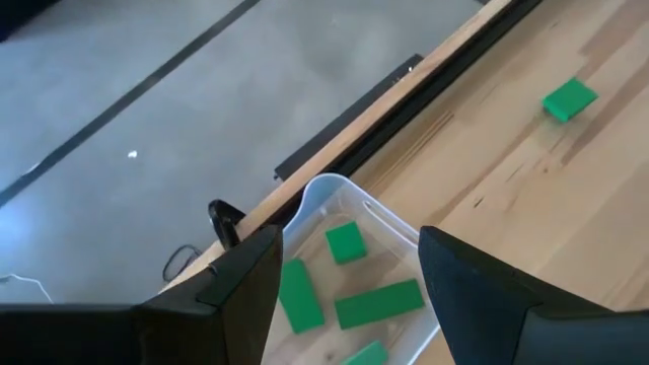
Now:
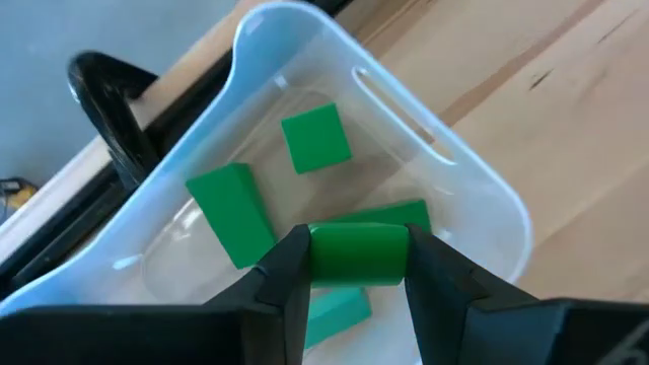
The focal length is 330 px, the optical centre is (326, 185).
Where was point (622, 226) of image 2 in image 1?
hidden
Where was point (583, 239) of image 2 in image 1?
hidden
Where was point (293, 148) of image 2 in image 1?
[332, 247]
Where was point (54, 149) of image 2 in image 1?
[111, 279]
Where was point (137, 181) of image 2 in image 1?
hidden
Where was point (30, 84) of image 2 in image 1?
[105, 224]
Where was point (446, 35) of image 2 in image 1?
[418, 181]
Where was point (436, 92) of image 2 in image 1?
[416, 213]
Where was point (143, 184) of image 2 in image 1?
hidden
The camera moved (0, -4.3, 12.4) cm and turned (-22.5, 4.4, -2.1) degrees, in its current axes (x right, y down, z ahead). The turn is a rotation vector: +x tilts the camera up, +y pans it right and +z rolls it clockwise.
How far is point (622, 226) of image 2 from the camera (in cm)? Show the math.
Same point in image 1: hidden, so can't triangulate
Estimated depth ≈ 19.2 cm
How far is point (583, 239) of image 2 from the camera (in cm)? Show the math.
Same point in image 1: hidden, so can't triangulate
Estimated depth ≈ 19.4 cm
